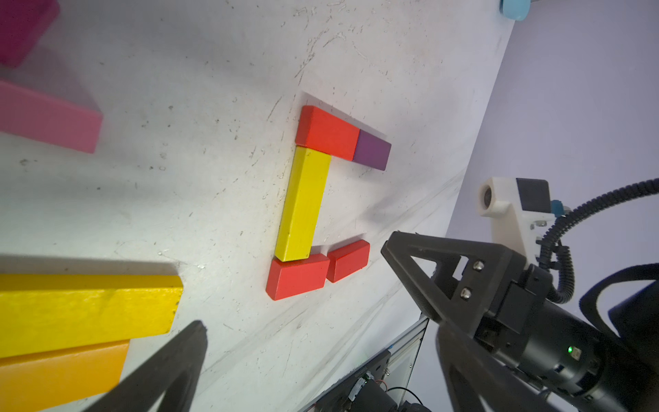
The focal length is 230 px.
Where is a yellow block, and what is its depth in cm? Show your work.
Pixel: (310, 170)
Opposite edges: (291, 260), (314, 150)
Span in pixels = √((314 − 291)² + (260 − 150)²) = 112 px
Actual span ≈ 8.9 cm
Depth = focal length × actual span ÷ span in pixels = 230 × 8.9 ÷ 112 = 18.3 cm
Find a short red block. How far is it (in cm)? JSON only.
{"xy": [296, 276], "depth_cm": 20.6}
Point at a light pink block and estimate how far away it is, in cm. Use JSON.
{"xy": [56, 127], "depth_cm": 8.1}
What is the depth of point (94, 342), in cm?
11.8
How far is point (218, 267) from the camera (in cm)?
17.0
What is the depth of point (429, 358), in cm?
64.2
